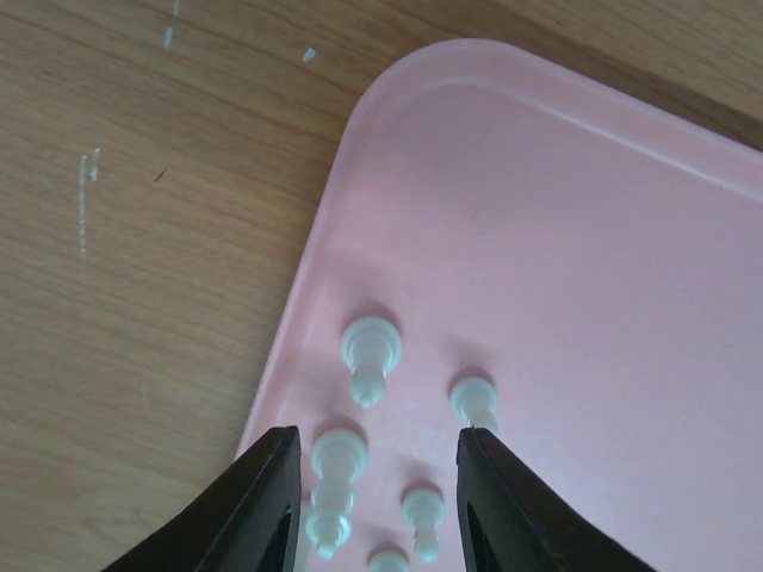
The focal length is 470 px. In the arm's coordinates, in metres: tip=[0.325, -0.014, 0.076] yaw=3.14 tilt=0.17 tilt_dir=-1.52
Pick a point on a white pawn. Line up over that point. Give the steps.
White pawn: pixel (372, 342)
Going straight down, the gripper lands at: (382, 355)
Gap right in the image ≈ -0.004 m
Gap up in the image ≈ 0.003 m
Image right, in the arm's axes = (cos(yaw), sin(yaw)) = (cos(3.14), sin(3.14)) = (-1.000, 0.002)
Image up, in the arm's axes = (-sin(yaw), cos(yaw)) = (-0.002, -1.000)
Move = gap right × image right + gap up × image up = -0.004 × (-1.000, 0.002) + 0.003 × (-0.002, -1.000) = (0.004, -0.003) m
Target = tip + move = (0.325, -0.014) + (0.004, -0.003) = (0.329, -0.017) m
Length of the move = √(0.004² + (-0.003)²) = 0.005 m
Lined up already (within 0.02 m)? 0.005 < 0.02, so yes
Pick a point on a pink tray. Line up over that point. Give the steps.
Pink tray: pixel (554, 237)
Going straight down, the gripper lands at: (382, 355)
Gap right in the image ≈ 0.052 m
Gap up in the image ≈ 0.036 m
Image right, in the arm's axes = (cos(yaw), sin(yaw)) = (cos(3.14), sin(3.14)) = (-1.000, 0.002)
Image up, in the arm's axes = (-sin(yaw), cos(yaw)) = (-0.002, -1.000)
Move = gap right × image right + gap up × image up = 0.052 × (-1.000, 0.002) + 0.036 × (-0.002, -1.000) = (-0.052, -0.036) m
Target = tip + move = (0.325, -0.014) + (-0.052, -0.036) = (0.273, -0.050) m
Length of the move = √((-0.052)² + (-0.036)²) = 0.063 m
Lined up already (within 0.02 m)? 0.063 ≥ 0.02, so no
